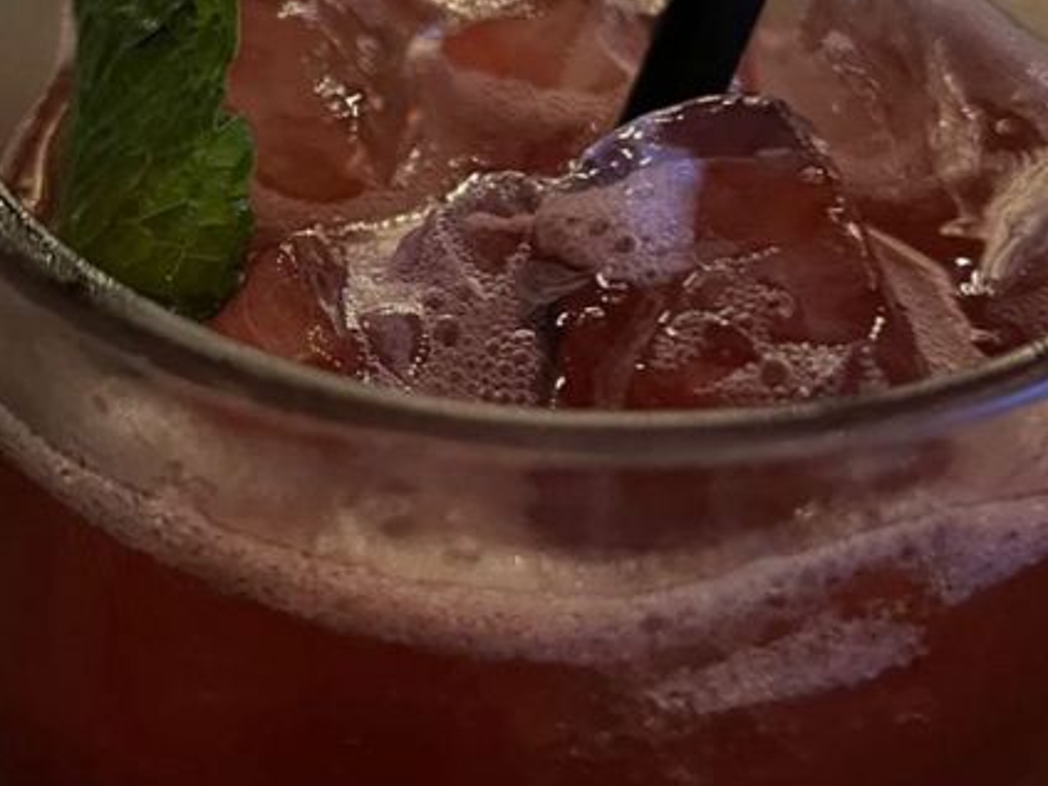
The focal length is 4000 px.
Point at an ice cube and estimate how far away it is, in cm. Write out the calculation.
Position in the image: (714, 269)
Endpoints: (538, 214), (910, 331)
Size in pixels = √((910 − 538)² + (331 − 214)²) = 390 px
Real size ≈ 2.6 cm
Distance from the camera = focal length × real size ÷ size in pixels = 4000 × 2.6 ÷ 390 = 26.7 cm
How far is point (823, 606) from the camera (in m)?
0.249
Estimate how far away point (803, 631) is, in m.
0.250
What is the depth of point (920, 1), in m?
0.324
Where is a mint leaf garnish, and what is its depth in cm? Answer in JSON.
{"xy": [169, 35], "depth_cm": 27.5}
